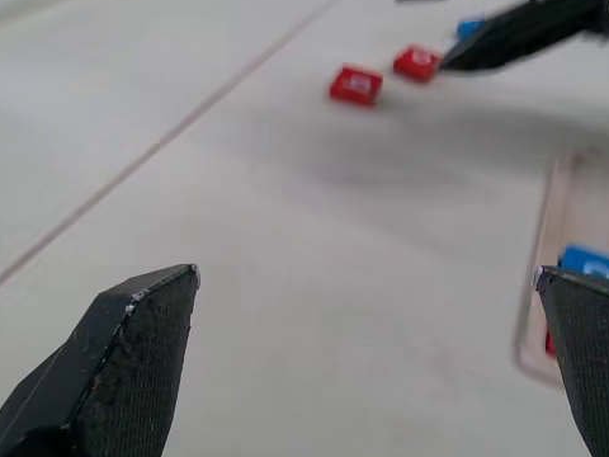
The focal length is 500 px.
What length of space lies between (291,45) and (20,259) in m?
0.253

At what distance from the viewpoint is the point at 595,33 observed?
0.239 m

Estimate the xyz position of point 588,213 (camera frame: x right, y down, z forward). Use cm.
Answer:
(15.5, -0.8, 26.7)

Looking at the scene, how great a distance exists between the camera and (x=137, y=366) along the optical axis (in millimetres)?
71

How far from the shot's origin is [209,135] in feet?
1.010

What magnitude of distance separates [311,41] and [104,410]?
14.86 inches

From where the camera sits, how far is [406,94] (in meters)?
0.351

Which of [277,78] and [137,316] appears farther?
[277,78]

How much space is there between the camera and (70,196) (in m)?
0.267

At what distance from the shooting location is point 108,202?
0.866 ft

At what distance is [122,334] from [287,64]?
0.333 meters

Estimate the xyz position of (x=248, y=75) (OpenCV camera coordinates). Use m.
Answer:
(-0.040, -0.107, 0.358)

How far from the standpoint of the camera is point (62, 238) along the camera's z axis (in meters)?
0.246

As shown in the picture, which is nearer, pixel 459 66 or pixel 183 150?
pixel 459 66

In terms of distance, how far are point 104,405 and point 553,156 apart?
31.0cm

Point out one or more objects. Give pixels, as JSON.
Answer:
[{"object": "blue block", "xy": [471, 28]}]

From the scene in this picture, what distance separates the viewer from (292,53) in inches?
15.09
